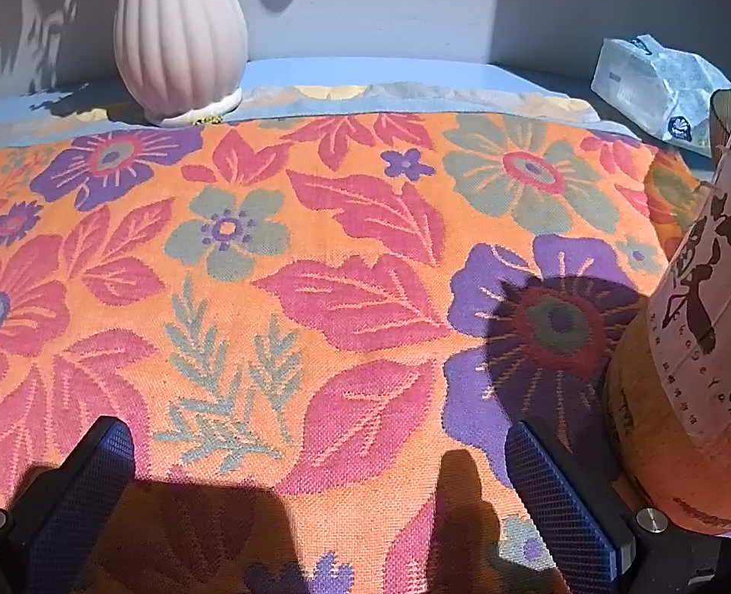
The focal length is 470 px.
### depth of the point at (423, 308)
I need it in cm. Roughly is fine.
18

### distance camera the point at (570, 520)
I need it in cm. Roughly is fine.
8

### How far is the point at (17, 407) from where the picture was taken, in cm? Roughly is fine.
14

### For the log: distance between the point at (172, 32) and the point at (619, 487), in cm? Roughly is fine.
31

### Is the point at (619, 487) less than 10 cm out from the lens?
no

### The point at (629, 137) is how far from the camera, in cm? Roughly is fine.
28

